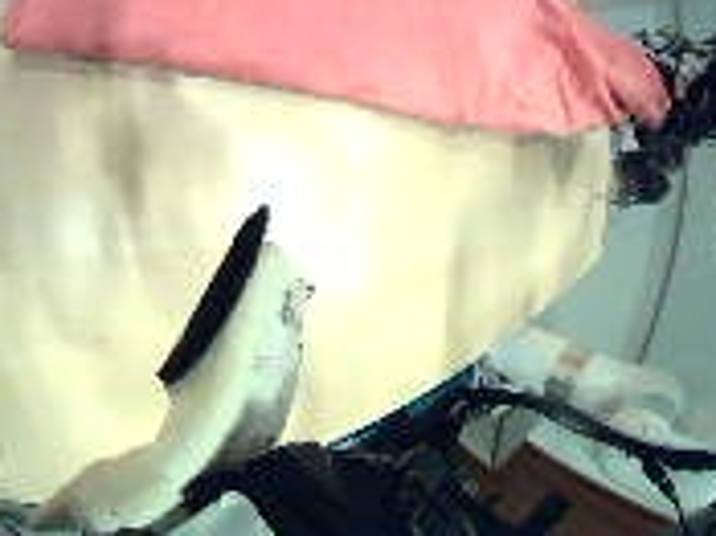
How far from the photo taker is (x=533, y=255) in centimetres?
42.1

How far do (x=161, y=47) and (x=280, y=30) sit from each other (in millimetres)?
71

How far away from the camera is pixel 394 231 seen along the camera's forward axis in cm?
26.5

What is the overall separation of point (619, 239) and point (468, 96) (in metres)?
1.07

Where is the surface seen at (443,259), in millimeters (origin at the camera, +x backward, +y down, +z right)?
(-312, -6, 87)

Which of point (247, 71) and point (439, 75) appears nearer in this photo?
point (247, 71)

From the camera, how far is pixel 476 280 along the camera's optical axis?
35.5cm

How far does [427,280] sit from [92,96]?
307mm

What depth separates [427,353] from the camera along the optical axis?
1.150ft

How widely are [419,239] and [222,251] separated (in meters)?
0.17

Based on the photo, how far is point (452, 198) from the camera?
29.0 centimetres

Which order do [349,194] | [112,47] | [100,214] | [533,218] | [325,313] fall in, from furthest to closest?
[533,218] → [325,313] → [349,194] → [100,214] → [112,47]

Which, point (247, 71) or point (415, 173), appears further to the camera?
point (415, 173)

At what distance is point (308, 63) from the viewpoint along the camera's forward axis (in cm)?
16.4

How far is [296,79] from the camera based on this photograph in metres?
0.17

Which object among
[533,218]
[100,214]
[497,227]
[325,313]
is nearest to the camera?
[100,214]

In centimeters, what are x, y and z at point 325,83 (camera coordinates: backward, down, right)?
(-17.6, -11.8, -2.2)

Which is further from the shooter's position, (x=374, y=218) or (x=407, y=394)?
(x=407, y=394)

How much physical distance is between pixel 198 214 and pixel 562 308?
143.3 cm

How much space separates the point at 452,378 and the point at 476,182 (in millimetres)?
324

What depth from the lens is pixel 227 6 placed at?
0.12 meters

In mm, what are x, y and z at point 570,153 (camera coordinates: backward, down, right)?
(-410, -163, 343)

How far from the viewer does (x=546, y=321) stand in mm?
1298
